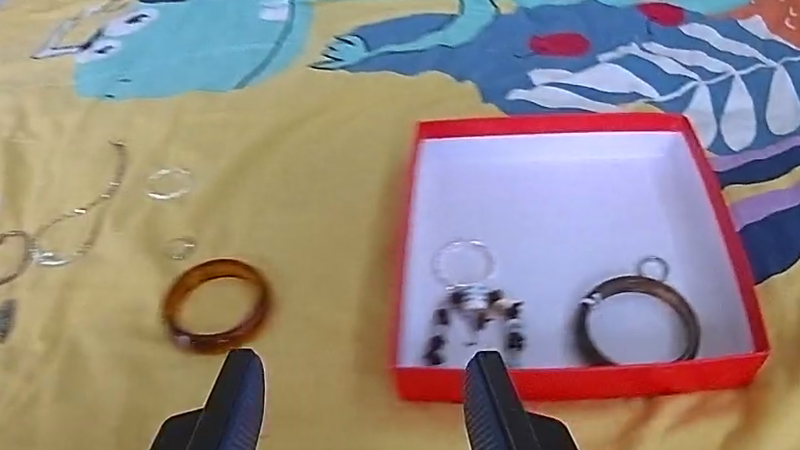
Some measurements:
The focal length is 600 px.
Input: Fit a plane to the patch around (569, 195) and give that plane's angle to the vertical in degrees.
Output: 88 degrees
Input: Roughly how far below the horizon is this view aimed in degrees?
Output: 45 degrees
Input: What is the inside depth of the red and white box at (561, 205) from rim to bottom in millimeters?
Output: 28 mm
